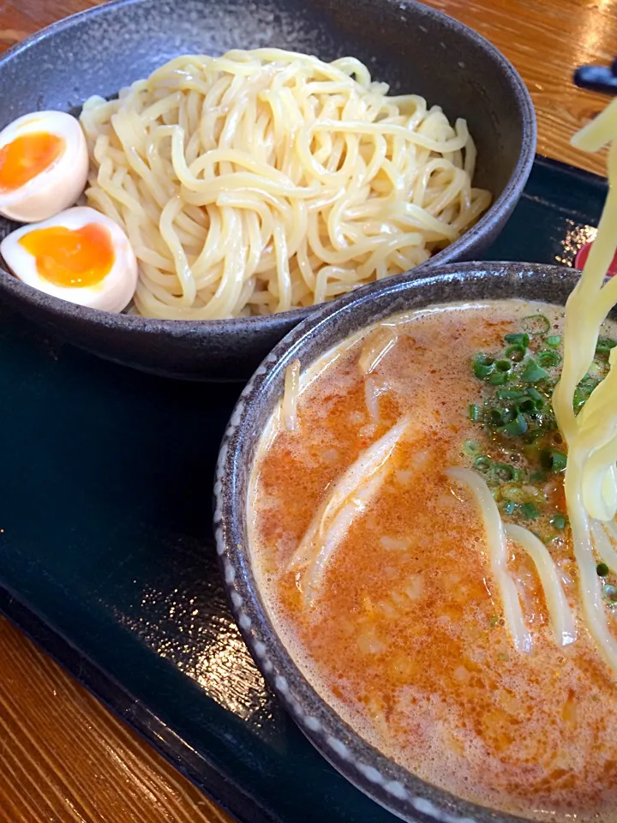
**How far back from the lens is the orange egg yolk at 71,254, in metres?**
0.384 metres

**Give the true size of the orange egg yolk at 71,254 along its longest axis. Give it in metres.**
0.035 metres

